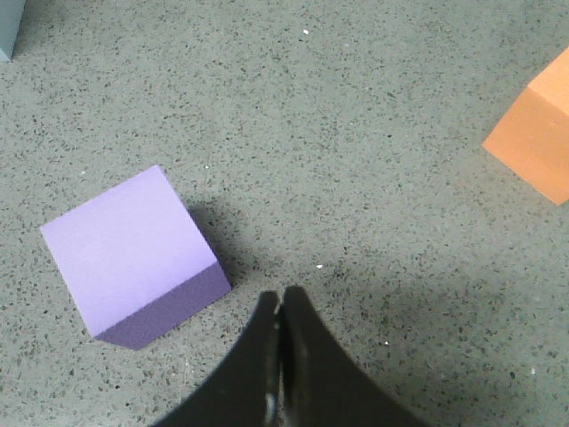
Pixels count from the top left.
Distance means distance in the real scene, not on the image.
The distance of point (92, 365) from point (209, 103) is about 0.176 meters.
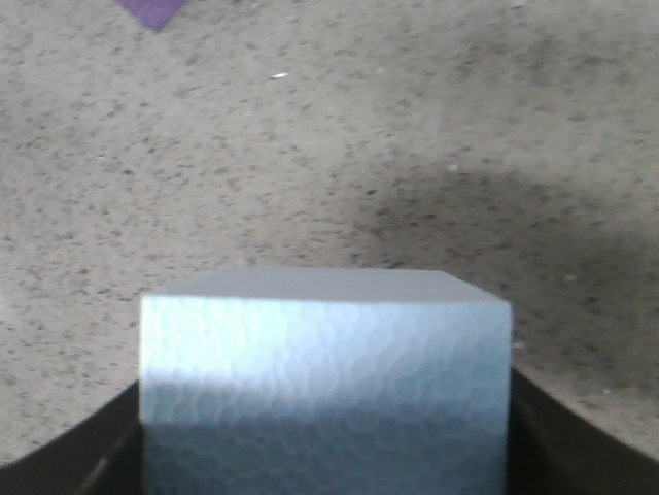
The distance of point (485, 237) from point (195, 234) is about 0.124 meters.
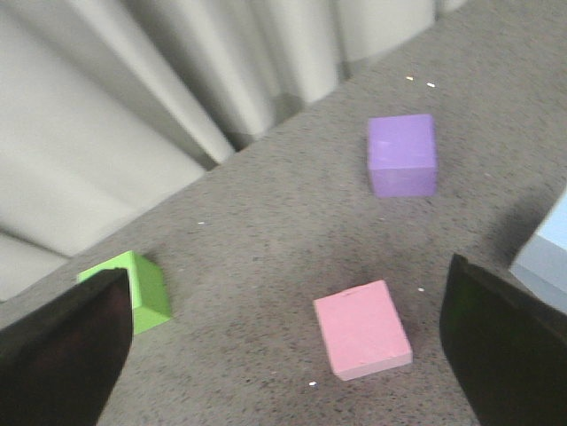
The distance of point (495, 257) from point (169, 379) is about 0.330 meters.
